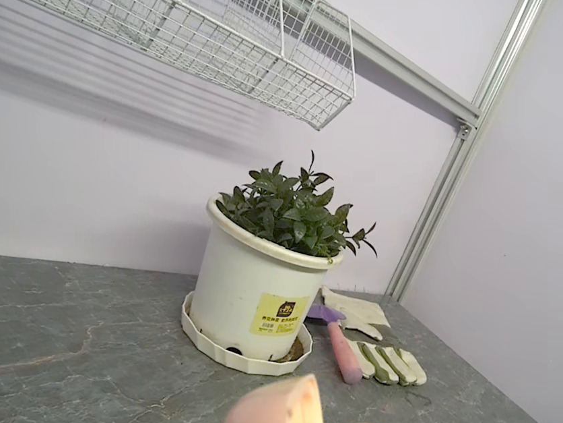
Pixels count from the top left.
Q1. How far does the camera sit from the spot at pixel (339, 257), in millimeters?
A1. Approximately 530 millimeters.

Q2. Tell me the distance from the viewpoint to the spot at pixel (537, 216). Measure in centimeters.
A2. Close to 78.2 centimeters.

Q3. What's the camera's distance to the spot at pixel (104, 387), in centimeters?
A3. 41.8 centimeters.

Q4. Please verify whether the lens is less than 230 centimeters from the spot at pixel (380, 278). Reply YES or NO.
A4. YES.

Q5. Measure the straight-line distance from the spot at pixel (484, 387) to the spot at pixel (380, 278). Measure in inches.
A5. I get 13.3 inches.

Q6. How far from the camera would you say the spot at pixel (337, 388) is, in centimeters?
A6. 54.1 centimeters, roughly.

